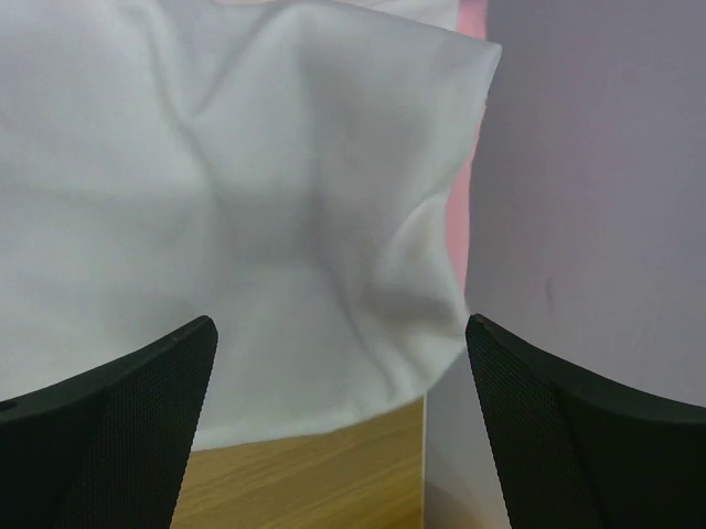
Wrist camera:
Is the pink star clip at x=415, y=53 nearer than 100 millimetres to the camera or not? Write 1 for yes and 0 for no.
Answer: Not visible
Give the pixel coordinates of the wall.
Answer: x=585, y=220
